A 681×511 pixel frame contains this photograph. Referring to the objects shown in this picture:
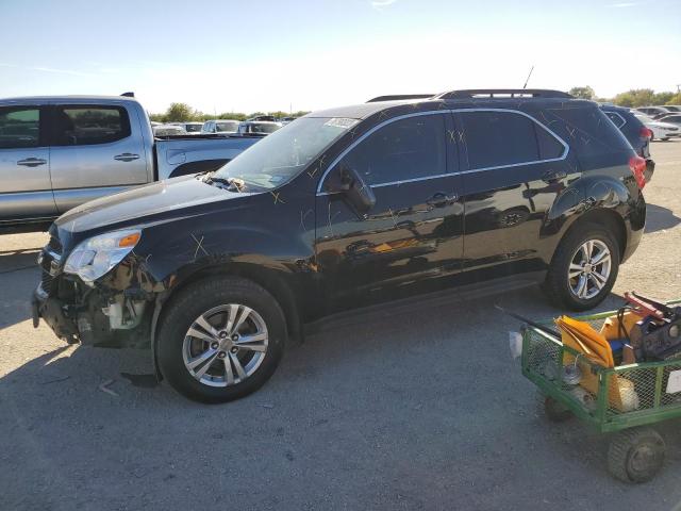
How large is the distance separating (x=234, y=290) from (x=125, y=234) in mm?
717

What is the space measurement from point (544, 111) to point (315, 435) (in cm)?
318

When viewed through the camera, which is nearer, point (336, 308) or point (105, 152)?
point (336, 308)

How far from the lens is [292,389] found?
140 inches

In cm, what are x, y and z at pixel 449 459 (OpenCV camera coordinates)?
(56, 104, 278)

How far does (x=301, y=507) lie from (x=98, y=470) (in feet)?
3.56

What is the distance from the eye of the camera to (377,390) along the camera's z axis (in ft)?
11.5

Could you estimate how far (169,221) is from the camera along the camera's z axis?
3.27 metres

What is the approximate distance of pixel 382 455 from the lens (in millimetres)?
2834

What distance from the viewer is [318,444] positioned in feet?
9.69

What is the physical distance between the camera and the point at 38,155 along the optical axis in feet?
21.0

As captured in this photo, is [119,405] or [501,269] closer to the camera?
[119,405]

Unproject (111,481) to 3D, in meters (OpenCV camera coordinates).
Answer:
(-1.12, 1.11, 2.66)

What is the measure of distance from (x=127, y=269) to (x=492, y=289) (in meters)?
2.69

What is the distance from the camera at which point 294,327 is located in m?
3.59

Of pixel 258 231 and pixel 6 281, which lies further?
pixel 6 281

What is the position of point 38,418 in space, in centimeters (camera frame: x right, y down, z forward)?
(-178, 97, 322)

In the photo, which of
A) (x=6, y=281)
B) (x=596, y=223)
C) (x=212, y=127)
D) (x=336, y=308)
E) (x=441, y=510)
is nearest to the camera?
(x=441, y=510)

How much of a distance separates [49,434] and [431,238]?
2681 mm

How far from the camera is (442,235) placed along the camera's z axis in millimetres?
3930

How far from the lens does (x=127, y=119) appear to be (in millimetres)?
6844

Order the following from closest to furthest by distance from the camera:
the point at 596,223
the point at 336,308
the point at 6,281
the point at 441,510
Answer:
the point at 441,510, the point at 336,308, the point at 596,223, the point at 6,281

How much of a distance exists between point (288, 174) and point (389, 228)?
2.55ft
